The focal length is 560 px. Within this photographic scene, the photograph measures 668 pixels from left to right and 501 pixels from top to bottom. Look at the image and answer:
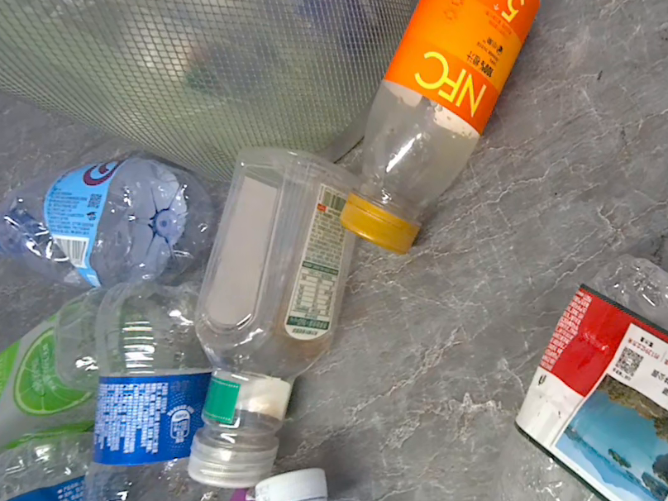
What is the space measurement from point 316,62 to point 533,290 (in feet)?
0.535

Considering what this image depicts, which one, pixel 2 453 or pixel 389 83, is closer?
pixel 389 83

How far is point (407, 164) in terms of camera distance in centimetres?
28.9

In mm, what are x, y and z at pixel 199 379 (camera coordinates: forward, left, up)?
(349, 67, -67)

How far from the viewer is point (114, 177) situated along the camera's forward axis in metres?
0.414

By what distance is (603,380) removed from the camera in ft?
0.670

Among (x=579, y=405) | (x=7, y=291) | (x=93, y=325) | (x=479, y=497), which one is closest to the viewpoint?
(x=579, y=405)

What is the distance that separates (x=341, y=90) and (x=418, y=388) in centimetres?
16.4

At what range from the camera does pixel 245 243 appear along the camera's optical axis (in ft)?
1.043

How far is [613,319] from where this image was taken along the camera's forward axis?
0.688ft

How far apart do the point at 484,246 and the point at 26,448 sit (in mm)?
278

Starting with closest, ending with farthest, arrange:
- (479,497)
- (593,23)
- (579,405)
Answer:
(579,405), (479,497), (593,23)

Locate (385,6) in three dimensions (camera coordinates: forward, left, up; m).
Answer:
(0.329, -0.032, 0.133)

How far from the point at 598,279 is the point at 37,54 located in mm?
246

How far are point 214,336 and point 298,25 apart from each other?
6.04 inches

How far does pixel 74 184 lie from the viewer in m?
0.428

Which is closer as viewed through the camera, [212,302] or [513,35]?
[513,35]

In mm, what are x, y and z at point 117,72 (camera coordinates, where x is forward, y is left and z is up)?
(288, 88, 74)

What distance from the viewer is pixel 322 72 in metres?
0.321

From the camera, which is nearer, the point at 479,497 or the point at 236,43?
the point at 479,497

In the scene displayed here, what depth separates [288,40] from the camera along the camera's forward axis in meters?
0.303

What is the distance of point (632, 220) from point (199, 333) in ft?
0.747

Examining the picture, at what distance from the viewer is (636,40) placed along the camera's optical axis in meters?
0.264
